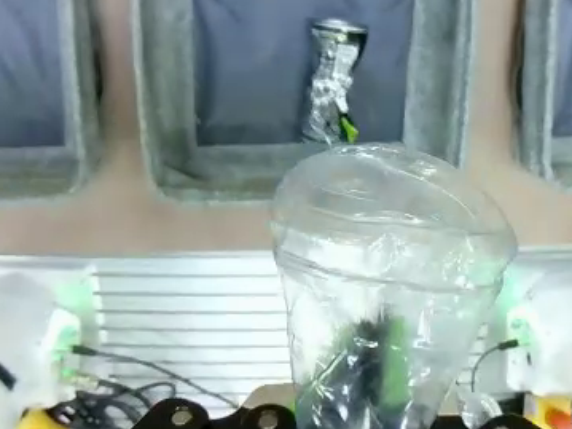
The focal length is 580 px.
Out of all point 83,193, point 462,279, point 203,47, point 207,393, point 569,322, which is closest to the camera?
point 462,279

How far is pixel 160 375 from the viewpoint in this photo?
0.86 meters

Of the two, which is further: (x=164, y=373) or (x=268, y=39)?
(x=164, y=373)

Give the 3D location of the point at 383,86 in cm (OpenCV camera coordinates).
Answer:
(9.4, -12.4, 54.8)

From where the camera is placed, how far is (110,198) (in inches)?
23.26

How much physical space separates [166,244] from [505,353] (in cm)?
55.3

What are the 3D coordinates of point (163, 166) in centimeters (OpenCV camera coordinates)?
(-11.4, -4.4, 52.4)

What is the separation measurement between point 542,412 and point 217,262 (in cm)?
57.8

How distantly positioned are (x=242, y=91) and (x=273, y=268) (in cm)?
31.4

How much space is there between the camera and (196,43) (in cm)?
52.4

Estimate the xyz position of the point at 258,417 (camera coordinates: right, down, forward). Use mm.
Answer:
(-6, 41, 111)

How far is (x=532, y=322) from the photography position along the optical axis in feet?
2.54

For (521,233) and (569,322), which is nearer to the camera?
(521,233)

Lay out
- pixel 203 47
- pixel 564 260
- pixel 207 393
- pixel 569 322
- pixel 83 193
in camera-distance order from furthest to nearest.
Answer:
pixel 207 393 > pixel 564 260 > pixel 569 322 > pixel 83 193 > pixel 203 47

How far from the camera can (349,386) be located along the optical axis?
0.10 m

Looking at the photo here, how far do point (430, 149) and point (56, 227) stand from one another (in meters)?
0.41

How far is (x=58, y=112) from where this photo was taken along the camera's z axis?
54.3cm

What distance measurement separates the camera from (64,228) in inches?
23.76

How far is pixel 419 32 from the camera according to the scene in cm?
52.3

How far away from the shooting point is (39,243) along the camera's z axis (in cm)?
60.9

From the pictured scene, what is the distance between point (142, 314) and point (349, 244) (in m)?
0.76

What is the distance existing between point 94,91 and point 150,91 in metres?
0.06
